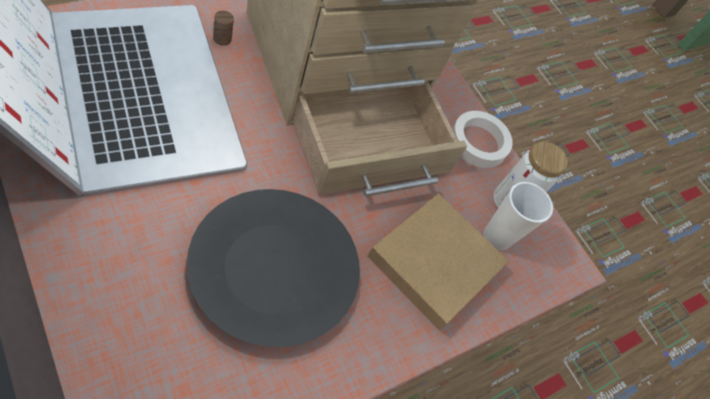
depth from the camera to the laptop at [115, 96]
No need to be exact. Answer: I'd say 915 mm.
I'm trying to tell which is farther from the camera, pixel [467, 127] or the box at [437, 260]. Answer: Pixel [467, 127] is further away.
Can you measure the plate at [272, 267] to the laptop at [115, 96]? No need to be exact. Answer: The distance is about 364 mm.
